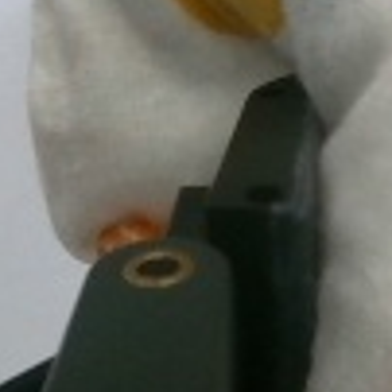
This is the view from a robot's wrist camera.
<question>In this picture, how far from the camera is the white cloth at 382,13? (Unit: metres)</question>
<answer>0.084 metres</answer>
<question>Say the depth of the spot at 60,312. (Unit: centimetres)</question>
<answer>21.2 centimetres</answer>
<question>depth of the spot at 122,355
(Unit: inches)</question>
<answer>2.7 inches</answer>
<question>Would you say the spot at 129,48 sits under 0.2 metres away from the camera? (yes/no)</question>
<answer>yes</answer>
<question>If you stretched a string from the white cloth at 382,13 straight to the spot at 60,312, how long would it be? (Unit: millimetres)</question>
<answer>145 millimetres</answer>
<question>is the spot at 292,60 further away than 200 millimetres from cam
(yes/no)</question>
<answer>no</answer>
